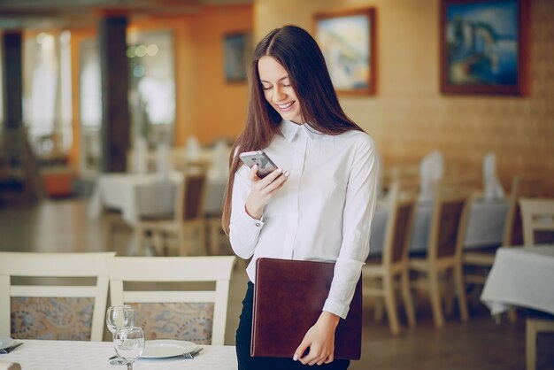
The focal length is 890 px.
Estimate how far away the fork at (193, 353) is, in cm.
244.9
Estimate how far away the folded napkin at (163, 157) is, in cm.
864.8
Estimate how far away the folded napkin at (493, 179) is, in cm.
690.6
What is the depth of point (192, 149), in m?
11.281
